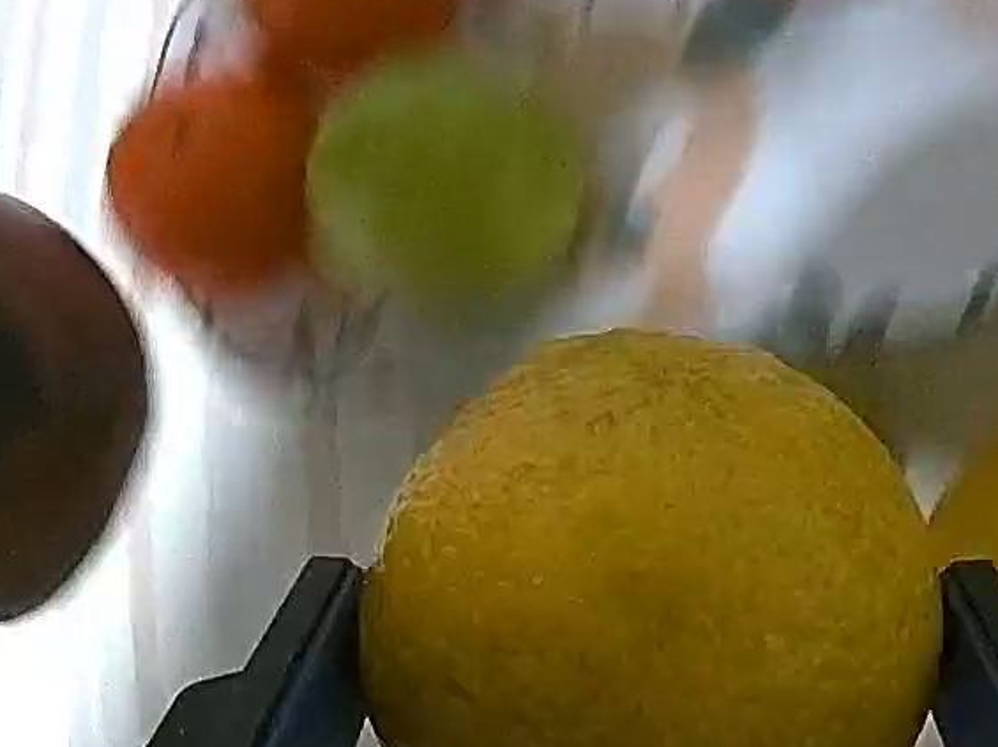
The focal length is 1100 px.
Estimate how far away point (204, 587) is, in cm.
29.6
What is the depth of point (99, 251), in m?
0.34
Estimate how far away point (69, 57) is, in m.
0.37
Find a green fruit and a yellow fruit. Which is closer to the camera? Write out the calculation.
Green fruit: at (447, 177), depth ≈ 20.9 cm
Yellow fruit: at (650, 618), depth ≈ 9.4 cm
Comparison: 9.4 < 20.9
Closer to the camera: yellow fruit
